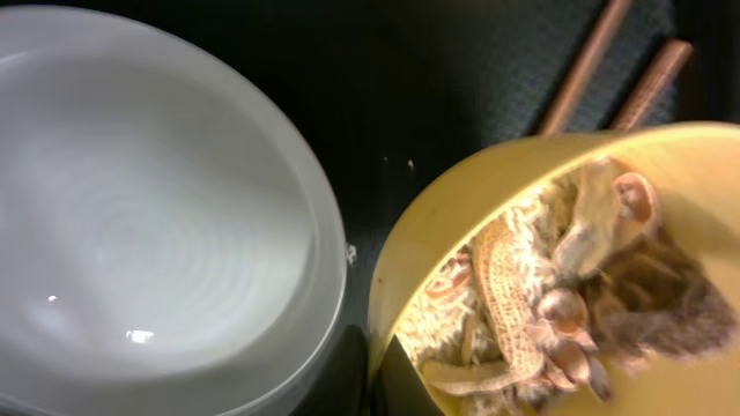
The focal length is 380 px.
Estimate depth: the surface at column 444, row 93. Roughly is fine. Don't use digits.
Six inches.
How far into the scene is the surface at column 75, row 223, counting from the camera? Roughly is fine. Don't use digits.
Six inches.
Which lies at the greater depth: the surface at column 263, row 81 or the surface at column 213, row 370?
The surface at column 213, row 370.
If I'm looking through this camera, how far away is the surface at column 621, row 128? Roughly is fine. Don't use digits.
Six inches.
